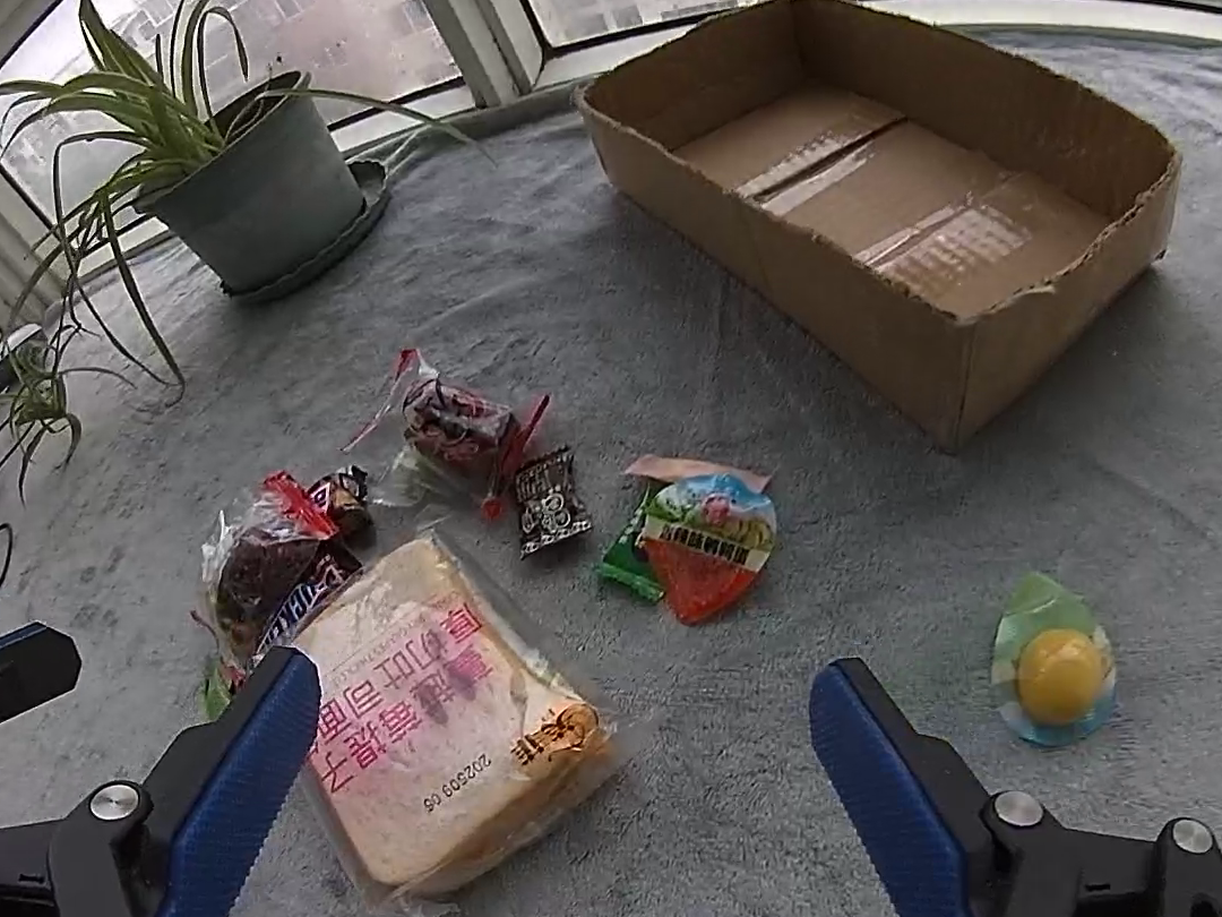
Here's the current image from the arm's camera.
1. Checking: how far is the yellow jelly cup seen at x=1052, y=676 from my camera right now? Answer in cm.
15.0
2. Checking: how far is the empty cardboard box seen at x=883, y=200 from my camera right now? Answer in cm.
28.6
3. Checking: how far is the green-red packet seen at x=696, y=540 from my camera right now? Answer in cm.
21.6
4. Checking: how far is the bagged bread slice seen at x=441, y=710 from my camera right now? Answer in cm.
19.2
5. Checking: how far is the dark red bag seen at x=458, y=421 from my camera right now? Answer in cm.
26.2
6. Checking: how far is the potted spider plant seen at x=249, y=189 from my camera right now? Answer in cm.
38.4
